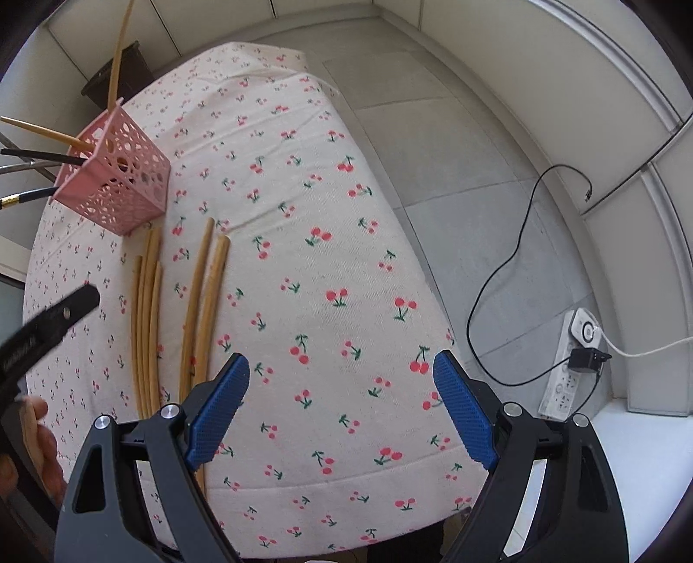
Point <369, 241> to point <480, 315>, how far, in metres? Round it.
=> 0.33 metres
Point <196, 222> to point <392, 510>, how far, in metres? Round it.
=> 0.27 metres
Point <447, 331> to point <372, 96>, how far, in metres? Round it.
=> 0.64 metres
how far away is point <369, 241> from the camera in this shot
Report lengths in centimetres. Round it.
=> 18 centimetres
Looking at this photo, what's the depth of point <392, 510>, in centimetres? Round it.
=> 13 centimetres
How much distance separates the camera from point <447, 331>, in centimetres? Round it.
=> 16 centimetres
